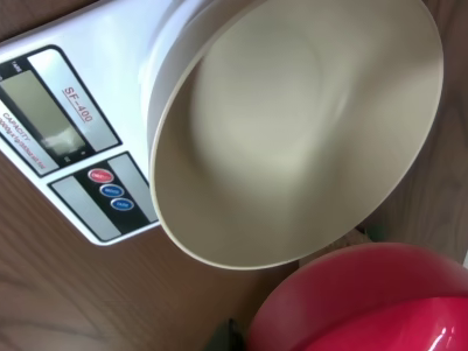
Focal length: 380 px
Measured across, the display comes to 1.8 centimetres.
